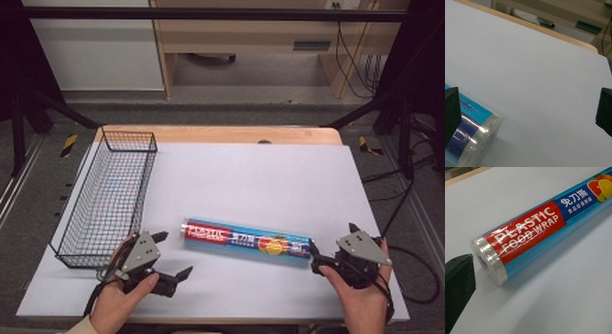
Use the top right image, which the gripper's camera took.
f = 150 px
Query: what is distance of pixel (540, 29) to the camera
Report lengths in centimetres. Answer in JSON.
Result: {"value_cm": 47.7}
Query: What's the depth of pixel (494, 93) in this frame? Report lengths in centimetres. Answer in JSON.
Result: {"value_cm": 21.7}
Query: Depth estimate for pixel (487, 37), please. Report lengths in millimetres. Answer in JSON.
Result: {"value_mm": 324}
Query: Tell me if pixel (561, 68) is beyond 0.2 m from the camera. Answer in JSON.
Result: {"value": true}
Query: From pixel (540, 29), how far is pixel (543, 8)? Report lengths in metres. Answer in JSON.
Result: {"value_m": 0.966}
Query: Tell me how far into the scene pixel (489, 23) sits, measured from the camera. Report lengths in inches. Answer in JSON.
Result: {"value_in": 14.9}
